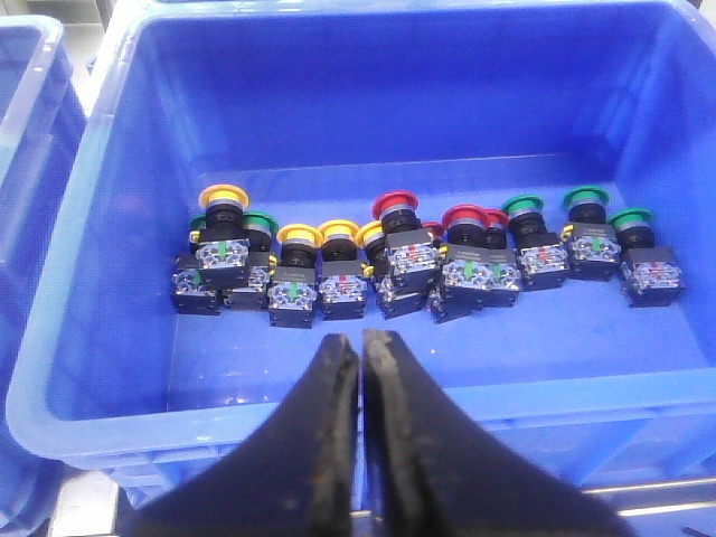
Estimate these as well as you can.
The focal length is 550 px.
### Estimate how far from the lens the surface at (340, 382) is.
9.9 cm.

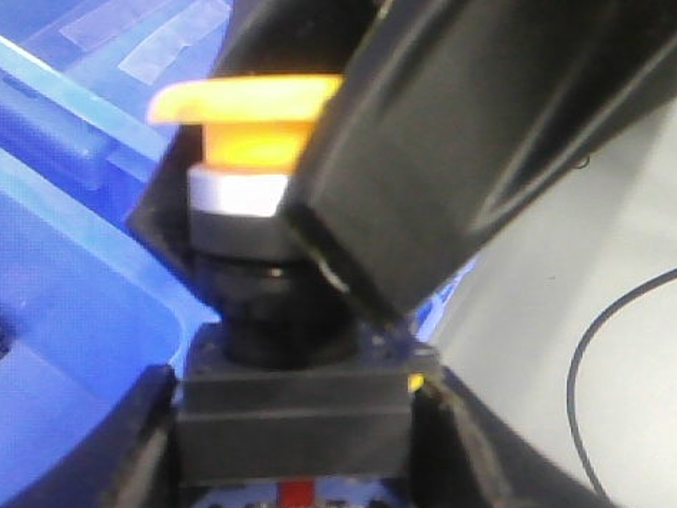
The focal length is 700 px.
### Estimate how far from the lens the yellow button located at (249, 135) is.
8.9 cm.

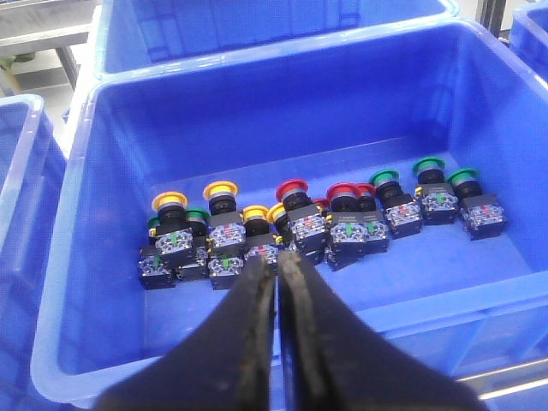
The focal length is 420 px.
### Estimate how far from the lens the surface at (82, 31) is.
102.4 cm.

